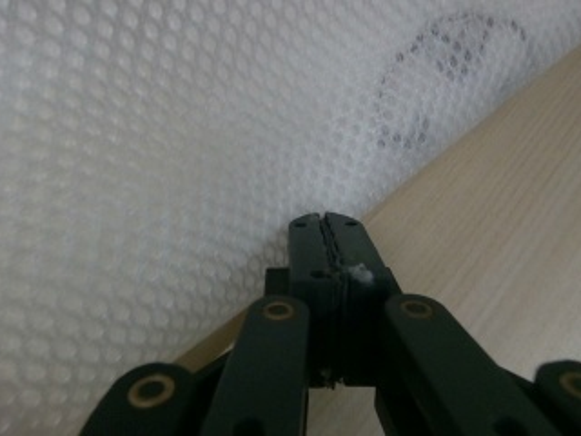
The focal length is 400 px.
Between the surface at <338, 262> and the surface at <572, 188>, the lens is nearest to the surface at <338, 262>.
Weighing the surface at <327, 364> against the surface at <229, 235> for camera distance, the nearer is the surface at <327, 364>.
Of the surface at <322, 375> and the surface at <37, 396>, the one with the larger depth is the surface at <37, 396>.
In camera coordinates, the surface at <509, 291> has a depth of 12 cm.
